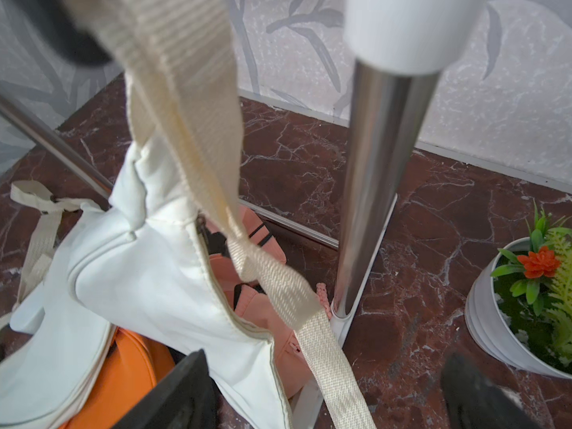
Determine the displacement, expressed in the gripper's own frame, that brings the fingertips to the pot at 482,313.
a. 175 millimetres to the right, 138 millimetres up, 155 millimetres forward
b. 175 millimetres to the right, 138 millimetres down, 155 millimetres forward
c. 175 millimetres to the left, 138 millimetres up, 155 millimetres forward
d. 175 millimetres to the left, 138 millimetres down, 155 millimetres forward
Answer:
b.
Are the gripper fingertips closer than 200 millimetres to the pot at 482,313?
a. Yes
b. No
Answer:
b.
